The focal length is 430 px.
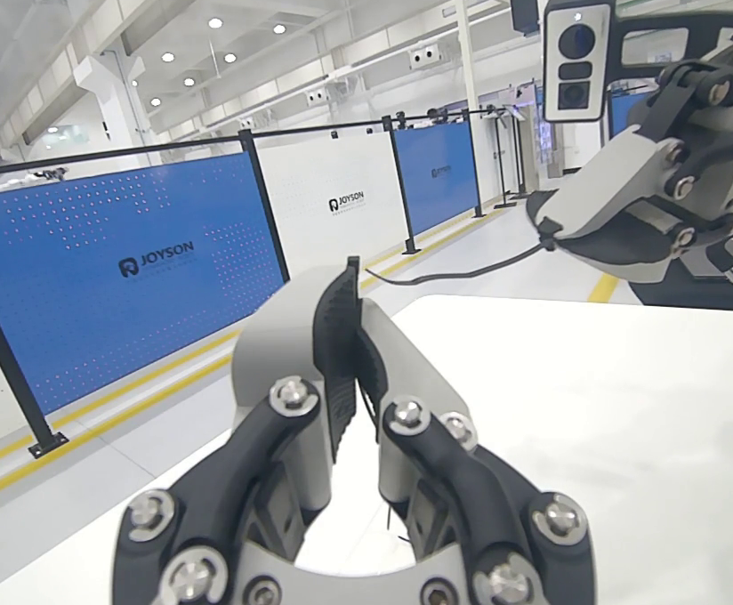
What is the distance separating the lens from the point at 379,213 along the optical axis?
11.203 ft

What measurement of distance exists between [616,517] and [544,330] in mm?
314

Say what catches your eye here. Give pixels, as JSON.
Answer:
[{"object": "zip tie", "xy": [455, 275]}]

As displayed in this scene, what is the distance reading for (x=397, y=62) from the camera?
535.0cm

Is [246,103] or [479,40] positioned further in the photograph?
[246,103]

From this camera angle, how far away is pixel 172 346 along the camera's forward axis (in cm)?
219.4

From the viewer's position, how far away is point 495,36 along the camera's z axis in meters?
4.861

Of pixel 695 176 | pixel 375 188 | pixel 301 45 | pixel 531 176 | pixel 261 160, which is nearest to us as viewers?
pixel 695 176

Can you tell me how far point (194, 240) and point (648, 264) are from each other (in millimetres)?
2364

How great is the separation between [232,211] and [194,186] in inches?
10.10

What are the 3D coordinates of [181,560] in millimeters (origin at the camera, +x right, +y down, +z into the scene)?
(-28, 40, 63)

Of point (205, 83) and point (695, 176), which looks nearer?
point (695, 176)

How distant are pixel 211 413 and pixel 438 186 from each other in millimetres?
2984

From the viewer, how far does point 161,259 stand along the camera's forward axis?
7.030 ft

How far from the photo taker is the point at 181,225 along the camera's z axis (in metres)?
2.227

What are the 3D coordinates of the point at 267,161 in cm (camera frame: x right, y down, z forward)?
(-62.1, -88.9, 264.4)

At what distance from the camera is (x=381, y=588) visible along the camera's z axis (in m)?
0.062

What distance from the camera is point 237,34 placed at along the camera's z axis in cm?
505.5
